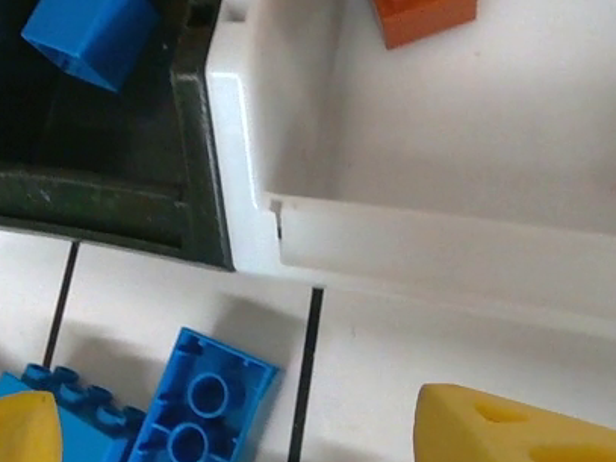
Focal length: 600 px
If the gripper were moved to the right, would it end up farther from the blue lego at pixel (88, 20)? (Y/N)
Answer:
Y.
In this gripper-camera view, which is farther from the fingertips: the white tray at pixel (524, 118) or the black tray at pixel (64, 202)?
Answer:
white tray
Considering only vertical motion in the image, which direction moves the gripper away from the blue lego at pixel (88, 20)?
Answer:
down
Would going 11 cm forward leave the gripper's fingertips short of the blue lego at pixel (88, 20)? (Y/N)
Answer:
Y.
